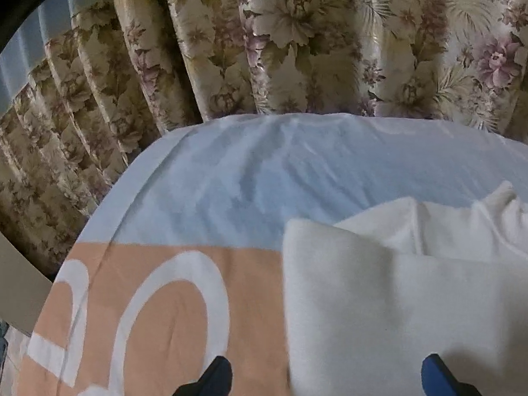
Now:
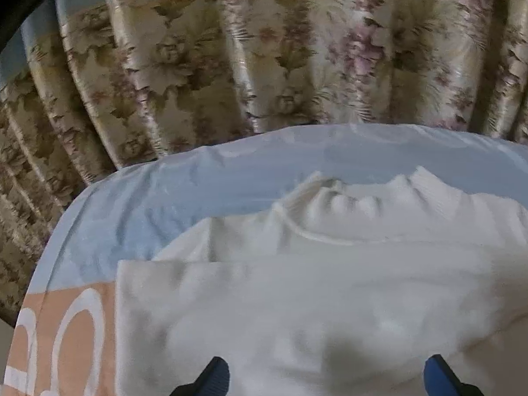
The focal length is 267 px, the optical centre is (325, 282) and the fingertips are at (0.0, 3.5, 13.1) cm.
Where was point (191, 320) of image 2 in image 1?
[421, 321]
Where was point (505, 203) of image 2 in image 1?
out of view
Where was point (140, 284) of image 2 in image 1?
[331, 260]
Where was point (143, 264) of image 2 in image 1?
[332, 231]
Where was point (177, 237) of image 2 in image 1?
[362, 209]
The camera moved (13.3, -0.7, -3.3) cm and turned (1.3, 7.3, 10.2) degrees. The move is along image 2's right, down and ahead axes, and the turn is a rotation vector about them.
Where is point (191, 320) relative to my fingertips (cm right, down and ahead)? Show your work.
Match in image 1: (421, 321)
Lens distortion: too large to triangulate
Depth ≈ 17.2 cm
Right of the camera ≈ -9.6 cm
Down from the camera ≈ 2.7 cm
From the fingertips = (right, down, depth) - fingertips = (-9.6, 2.7, 17.2) - (0.0, 3.5, 13.1) = (-9.6, -0.8, 4.1) cm
Between the fingers? no
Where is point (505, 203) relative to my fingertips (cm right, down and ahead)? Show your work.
Match in image 1: out of view, so can't triangulate
Depth ≈ 23.0 cm
Right of the camera ≈ 19.4 cm
Down from the camera ≈ -8.6 cm
From the fingertips = (right, down, depth) - fingertips = (19.4, -8.6, 23.0) - (0.0, 3.5, 13.1) = (19.4, -12.1, 9.9) cm
Between the fingers? no
